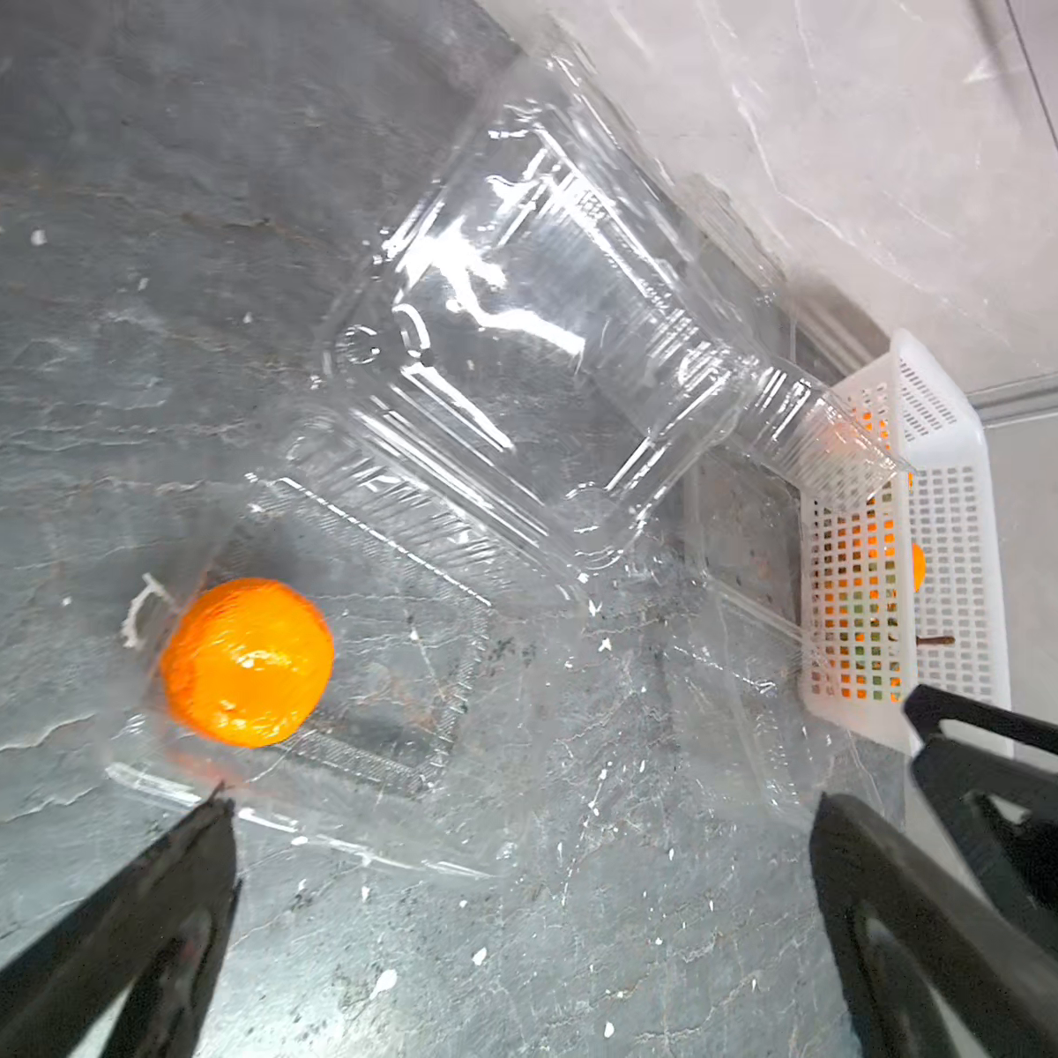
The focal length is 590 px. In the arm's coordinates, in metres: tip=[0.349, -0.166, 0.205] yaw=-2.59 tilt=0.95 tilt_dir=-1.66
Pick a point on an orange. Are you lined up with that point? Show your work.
Orange: pixel (246, 659)
Going straight down, the gripper lands at: (252, 746)
Offset right in the picture ≈ -0.006 m
Offset up in the picture ≈ 0.028 m
Picture right, in the arm's axes = (cos(yaw), sin(yaw)) = (cos(-2.59), sin(-2.59)) = (-0.852, -0.524)
Picture up, in the arm's axes = (-sin(yaw), cos(yaw)) = (0.524, -0.852)
Move = offset right × picture right + offset up × picture up = -0.006 × (-0.852, -0.524) + 0.028 × (0.524, -0.852) = (0.020, -0.021) m
Target = tip + move = (0.349, -0.166) + (0.020, -0.021) = (0.369, -0.187) m
Length of the move = √(0.020² + (-0.021)²) = 0.029 m
Lined up (within 0.02 m)? 0.029 ≥ 0.02, so no
